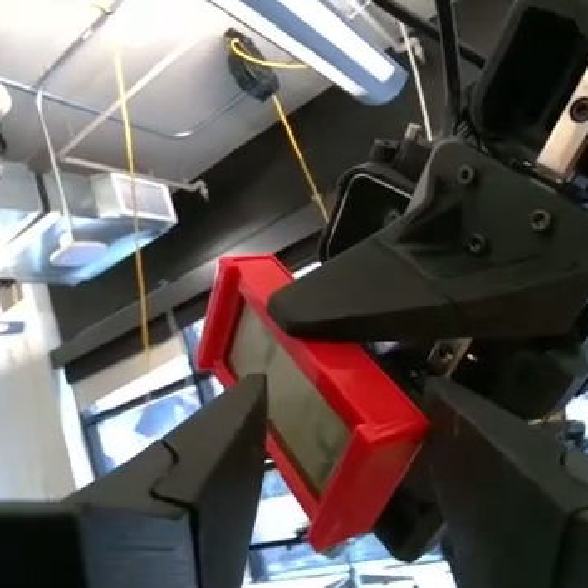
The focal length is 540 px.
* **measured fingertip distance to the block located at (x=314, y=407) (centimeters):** 0.7
